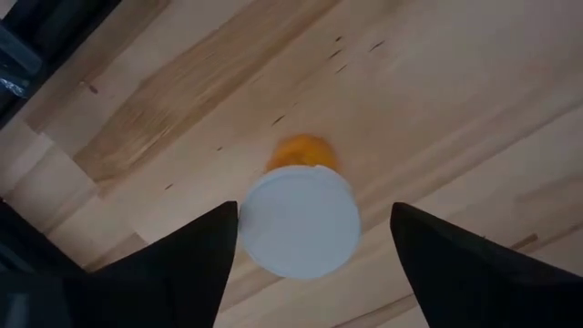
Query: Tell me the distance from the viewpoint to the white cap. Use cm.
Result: 10.1 cm.
